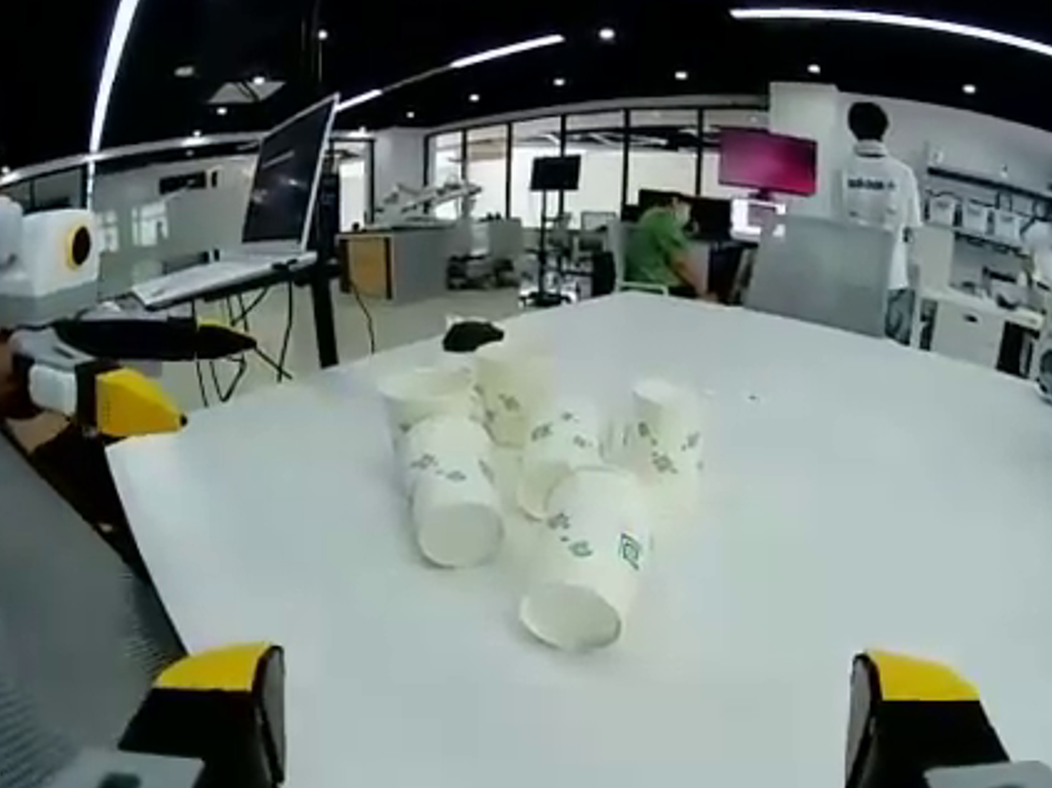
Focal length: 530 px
**If the two objects were slid sideways until they lined up along the camera's line of sight, which would be blocked from view, the paper cup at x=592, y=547 or the black mouse? Answer in JSON.**
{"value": "the black mouse"}

**Moving the black mouse and the paper cup only sideways so that one eclipses the other as seen from the camera, which does the eclipsing, the paper cup or the black mouse? Answer in JSON.**
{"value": "the paper cup"}

